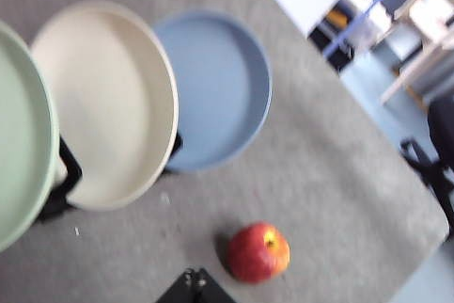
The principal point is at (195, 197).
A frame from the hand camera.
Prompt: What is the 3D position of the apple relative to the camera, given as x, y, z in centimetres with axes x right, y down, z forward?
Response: (7.3, 6.0, 49.5)

